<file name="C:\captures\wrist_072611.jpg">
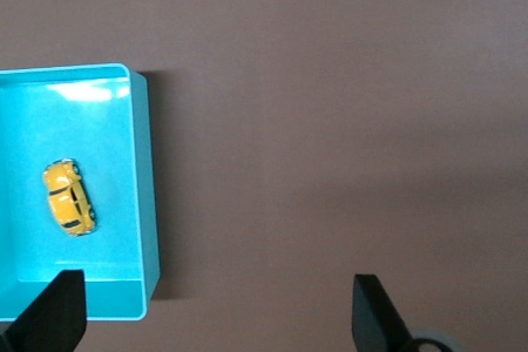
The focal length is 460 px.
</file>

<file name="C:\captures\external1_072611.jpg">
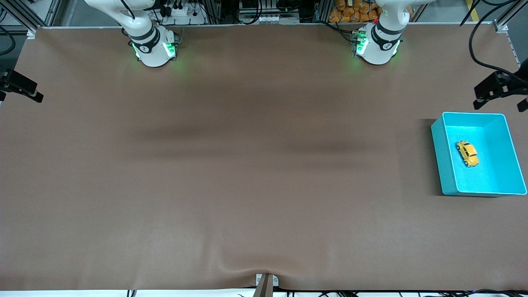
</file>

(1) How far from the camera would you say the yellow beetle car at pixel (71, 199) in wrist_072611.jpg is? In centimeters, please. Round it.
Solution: 64 cm.
